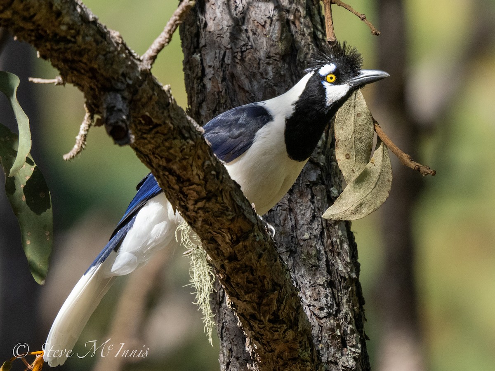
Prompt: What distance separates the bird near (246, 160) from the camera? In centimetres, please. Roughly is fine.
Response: Roughly 57 cm.

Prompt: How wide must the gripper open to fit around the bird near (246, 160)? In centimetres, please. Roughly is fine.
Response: Roughly 8 cm.

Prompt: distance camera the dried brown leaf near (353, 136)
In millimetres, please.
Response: Roughly 548 mm.

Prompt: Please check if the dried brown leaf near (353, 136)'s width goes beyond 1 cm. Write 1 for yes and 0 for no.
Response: 1

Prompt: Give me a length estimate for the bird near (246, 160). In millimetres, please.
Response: Roughly 336 mm.

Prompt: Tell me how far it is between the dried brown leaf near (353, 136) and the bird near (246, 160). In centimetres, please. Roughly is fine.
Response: Roughly 8 cm.

